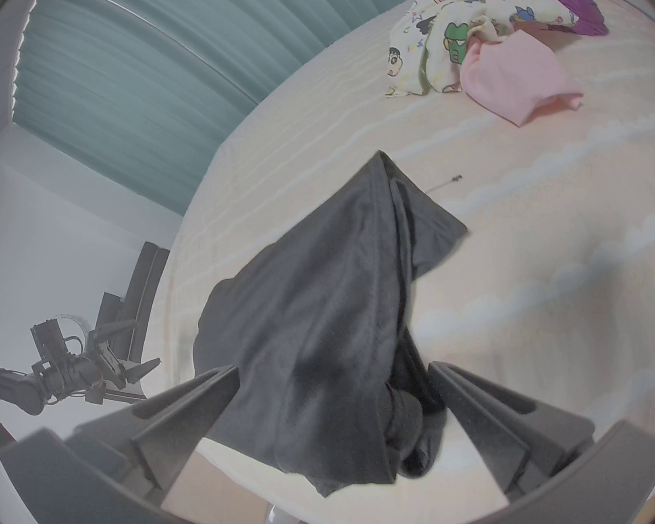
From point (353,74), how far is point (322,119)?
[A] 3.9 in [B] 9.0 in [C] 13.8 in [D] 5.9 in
[D] 5.9 in
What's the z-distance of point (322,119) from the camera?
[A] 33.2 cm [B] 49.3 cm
[A] 33.2 cm
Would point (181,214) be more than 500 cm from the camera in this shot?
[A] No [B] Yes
[A] No
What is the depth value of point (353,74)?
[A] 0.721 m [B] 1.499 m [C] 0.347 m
[C] 0.347 m
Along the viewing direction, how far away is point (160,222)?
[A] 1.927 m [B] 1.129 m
[A] 1.927 m
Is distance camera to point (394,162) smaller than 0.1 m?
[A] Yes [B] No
[B] No
